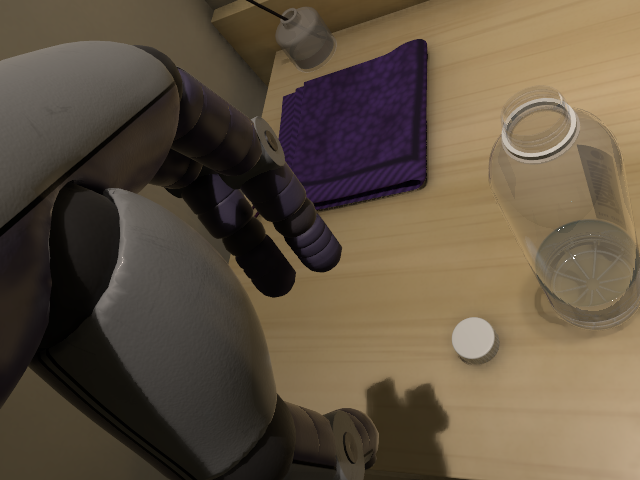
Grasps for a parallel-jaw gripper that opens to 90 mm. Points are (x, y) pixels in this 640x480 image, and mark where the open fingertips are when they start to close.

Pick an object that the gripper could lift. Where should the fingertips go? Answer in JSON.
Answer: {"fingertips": [[450, 367], [505, 318]]}

